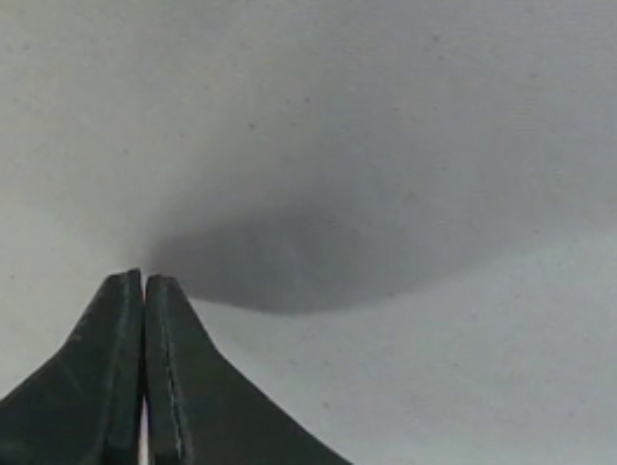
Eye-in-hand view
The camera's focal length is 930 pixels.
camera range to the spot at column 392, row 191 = 15.8 centimeters
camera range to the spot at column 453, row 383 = 18.8 centimeters
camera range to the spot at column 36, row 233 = 16.6 centimeters
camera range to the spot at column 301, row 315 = 17.9 centimeters
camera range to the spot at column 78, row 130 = 15.1 centimeters
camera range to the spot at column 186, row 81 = 14.4 centimeters
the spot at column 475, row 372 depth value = 18.5 centimeters
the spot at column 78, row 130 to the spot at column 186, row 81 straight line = 2.1 centimeters
